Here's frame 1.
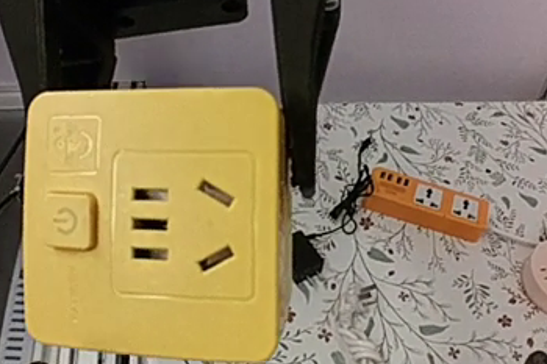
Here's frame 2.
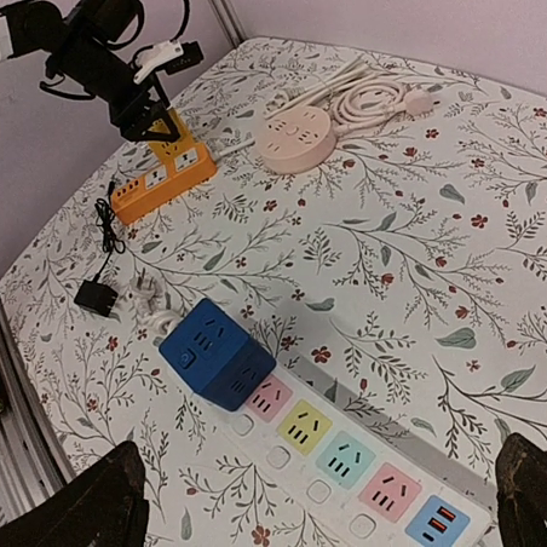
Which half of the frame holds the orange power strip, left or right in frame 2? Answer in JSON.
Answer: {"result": "left"}
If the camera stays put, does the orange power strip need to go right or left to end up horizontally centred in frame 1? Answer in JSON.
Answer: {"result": "left"}
